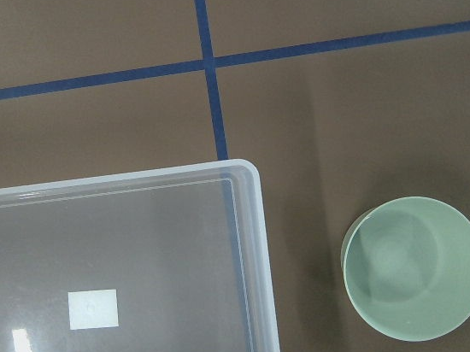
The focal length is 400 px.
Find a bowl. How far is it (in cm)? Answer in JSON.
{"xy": [414, 267], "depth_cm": 36.5}
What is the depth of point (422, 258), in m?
0.36
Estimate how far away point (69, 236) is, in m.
0.37
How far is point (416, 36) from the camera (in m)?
0.37
